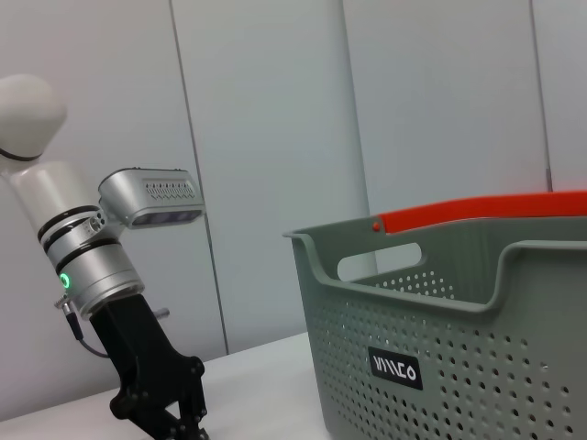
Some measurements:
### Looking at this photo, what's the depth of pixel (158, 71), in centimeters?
82.0 cm.

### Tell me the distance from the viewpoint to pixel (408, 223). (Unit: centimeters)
60.8 cm.

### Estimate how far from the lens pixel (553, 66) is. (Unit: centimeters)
55.0 cm.

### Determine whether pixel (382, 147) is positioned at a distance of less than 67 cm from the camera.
No.

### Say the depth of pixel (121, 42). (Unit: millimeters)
799 mm.

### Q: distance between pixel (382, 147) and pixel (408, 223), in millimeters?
274 mm.

